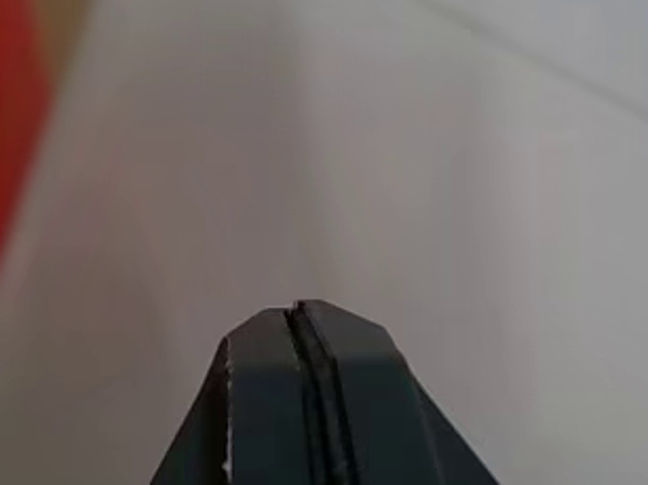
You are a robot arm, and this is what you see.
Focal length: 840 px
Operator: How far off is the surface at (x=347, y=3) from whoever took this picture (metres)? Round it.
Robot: 0.19 metres.
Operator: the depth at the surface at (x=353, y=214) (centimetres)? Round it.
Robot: 15 centimetres.
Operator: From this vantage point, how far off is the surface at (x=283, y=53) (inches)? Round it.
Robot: 7 inches.
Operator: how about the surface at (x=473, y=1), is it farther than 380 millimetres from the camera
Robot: No.
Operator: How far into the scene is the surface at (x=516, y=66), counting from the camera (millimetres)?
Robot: 181 millimetres.
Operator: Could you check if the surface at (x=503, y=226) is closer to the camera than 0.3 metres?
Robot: Yes.
